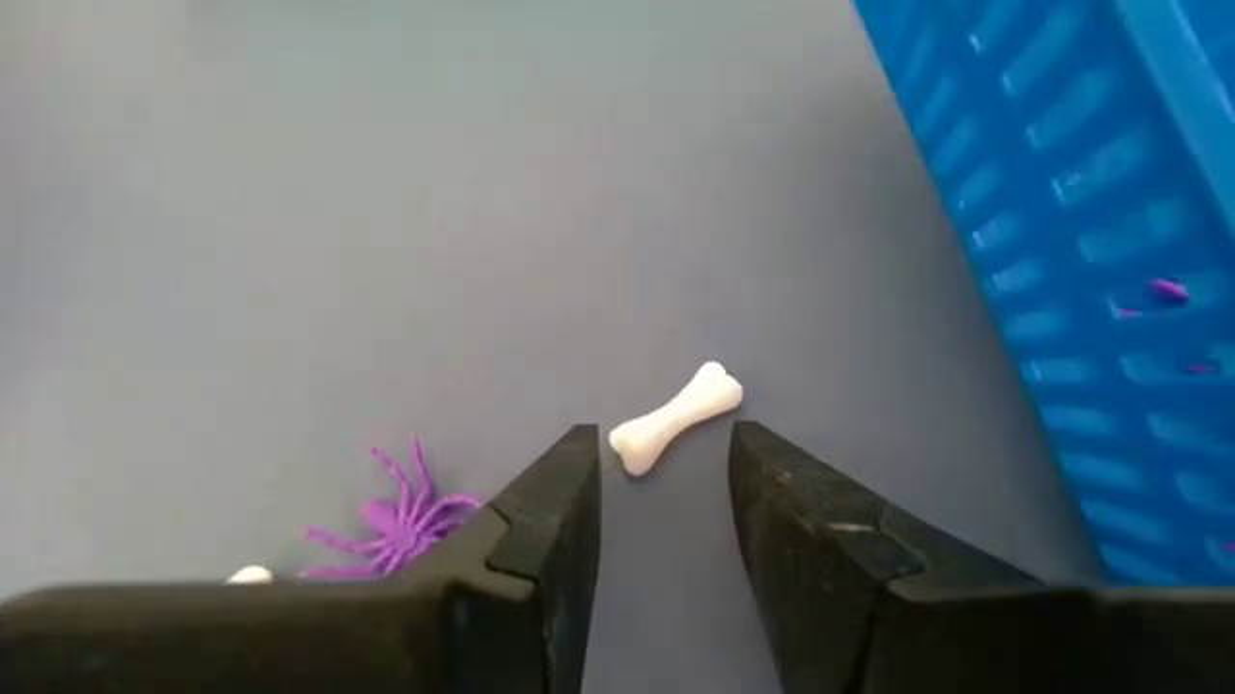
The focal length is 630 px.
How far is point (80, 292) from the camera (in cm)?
14.9
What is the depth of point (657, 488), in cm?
11.2
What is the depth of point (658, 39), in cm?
15.2
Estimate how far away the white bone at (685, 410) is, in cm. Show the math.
True size: about 2.5 cm
Opposite edges: (620, 457), (731, 378)
Apparent size = sqrt((731 - 620)^2 + (457 - 378)^2) = 136 px
Depth = focal length * true size / apparent size = 630 * 2.5 / 136 = 11.6 cm
